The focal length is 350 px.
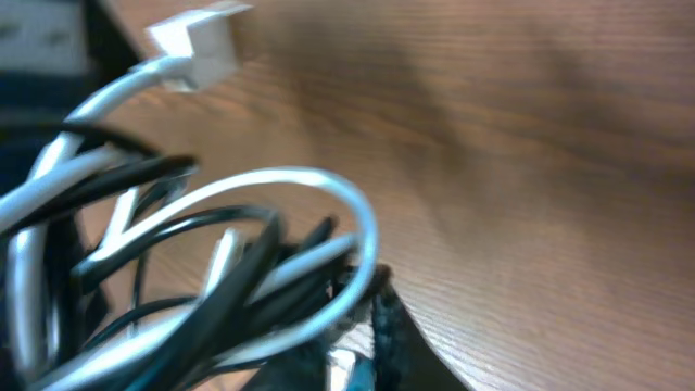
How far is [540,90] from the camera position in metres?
0.231

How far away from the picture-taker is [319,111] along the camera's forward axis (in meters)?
0.313

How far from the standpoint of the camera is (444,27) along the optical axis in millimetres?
273

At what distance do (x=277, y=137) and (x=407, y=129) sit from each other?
12.6 centimetres

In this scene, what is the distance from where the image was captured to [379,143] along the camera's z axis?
278 mm

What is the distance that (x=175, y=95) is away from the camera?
419mm

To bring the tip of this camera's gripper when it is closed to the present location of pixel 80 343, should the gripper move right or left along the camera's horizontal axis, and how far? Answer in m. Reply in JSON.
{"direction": "left", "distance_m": 0.069}

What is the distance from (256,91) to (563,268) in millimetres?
302

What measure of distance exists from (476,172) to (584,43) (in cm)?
10.6

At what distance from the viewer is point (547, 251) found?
0.689ft

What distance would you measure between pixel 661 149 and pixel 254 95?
1.055 ft

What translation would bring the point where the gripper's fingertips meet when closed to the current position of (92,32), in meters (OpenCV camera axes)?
(-0.094, -0.095, 0.035)

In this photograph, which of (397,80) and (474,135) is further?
(397,80)

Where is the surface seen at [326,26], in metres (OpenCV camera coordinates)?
(-0.017, -0.158, 0.331)

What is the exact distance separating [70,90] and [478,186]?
0.223 meters

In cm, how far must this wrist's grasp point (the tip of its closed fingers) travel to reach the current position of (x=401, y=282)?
15.9

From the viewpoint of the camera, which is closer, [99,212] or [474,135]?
[474,135]

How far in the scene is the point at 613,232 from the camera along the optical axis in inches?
7.76

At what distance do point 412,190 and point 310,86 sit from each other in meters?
0.143

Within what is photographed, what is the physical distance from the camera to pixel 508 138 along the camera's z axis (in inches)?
9.23

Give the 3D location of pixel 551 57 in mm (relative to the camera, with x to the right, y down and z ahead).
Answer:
(138, -91, 233)

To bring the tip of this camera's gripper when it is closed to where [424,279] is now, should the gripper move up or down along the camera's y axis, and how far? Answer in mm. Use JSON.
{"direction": "down", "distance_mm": 23}

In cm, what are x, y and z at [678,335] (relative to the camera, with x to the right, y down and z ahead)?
(16.8, 7.1, 17.6)

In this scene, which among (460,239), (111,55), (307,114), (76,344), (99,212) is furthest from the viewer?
(99,212)

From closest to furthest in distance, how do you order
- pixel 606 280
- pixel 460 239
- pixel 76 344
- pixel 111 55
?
pixel 76 344 < pixel 111 55 < pixel 606 280 < pixel 460 239

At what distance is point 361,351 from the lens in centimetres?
24.9

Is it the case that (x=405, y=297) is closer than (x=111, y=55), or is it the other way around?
(x=111, y=55)
